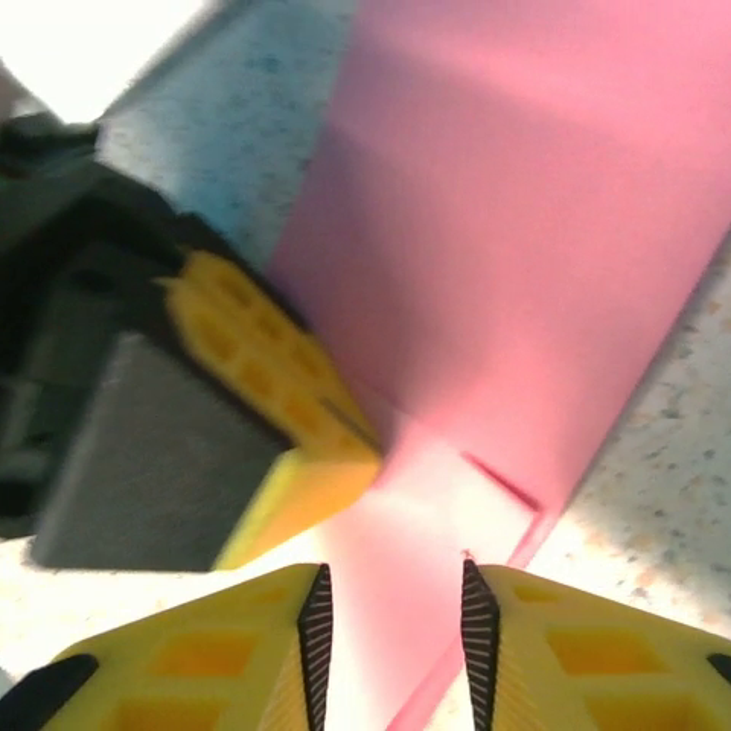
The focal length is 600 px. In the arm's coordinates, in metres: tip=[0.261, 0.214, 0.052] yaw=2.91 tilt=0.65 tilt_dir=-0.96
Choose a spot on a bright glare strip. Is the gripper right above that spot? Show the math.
Bright glare strip: at (76, 52)
Spot straight below the gripper: (496, 520)
Gap right in the image ≈ -0.031 m
Gap up in the image ≈ 0.078 m
Image right, in the arm's axes = (cos(yaw), sin(yaw)) = (cos(2.91), sin(2.91)) = (-0.973, 0.230)
Image up, in the arm's axes = (-sin(yaw), cos(yaw)) = (-0.230, -0.973)
Move = gap right * image right + gap up * image up = -0.031 * (-0.973, 0.230) + 0.078 * (-0.230, -0.973) = (0.012, -0.083) m
Goal = tip + move = (0.261, 0.214) + (0.012, -0.083) = (0.273, 0.131) m
Length of the move = sqrt(0.012^2 + (-0.083)^2) = 0.084 m
Lined up (within 0.02 m)? 0.084 >= 0.02, so no
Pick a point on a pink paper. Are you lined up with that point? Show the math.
Pink paper: at (533, 171)
Spot straight below the gripper: (496, 520)
Gap right in the image ≈ 0.008 m
Gap up in the image ≈ 0.074 m
Image right, in the arm's axes = (cos(yaw), sin(yaw)) = (cos(2.91), sin(2.91)) = (-0.973, 0.230)
Image up, in the arm's axes = (-sin(yaw), cos(yaw)) = (-0.230, -0.973)
Move = gap right * image right + gap up * image up = 0.008 * (-0.973, 0.230) + 0.074 * (-0.230, -0.973) = (-0.025, -0.070) m
Goal = tip + move = (0.261, 0.214) + (-0.025, -0.070) = (0.236, 0.144) m
Length of the move = sqrt((-0.025)^2 + (-0.070)^2) = 0.074 m
Lined up (within 0.02 m)? 0.074 >= 0.02, so no
